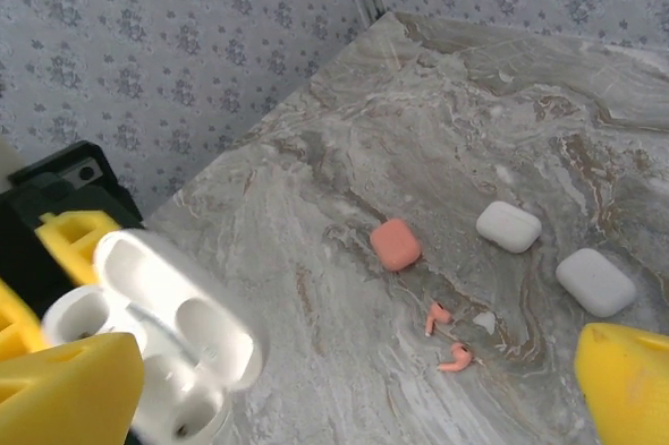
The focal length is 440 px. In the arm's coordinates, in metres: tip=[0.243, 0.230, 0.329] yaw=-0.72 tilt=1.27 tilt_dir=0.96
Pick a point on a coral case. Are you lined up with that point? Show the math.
Coral case: at (395, 245)
Going straight down, the gripper lands: below the picture
Offset right in the picture ≈ -0.058 m
Offset up in the picture ≈ 0.253 m
Picture right, in the arm's axes = (cos(yaw), sin(yaw)) = (cos(-0.72), sin(-0.72)) = (0.752, -0.659)
Picture up, in the arm's axes = (-sin(yaw), cos(yaw)) = (0.659, 0.752)
Move = offset right × picture right + offset up × picture up = -0.058 × (0.752, -0.659) + 0.253 × (0.659, 0.752) = (0.123, 0.228) m
New position = tip + move = (0.243, 0.230) + (0.123, 0.228) = (0.366, 0.458) m
Length of the move = √(0.123² + 0.228²) = 0.259 m
Lined up (within 0.02 m)? 0.259 ≥ 0.02, so no
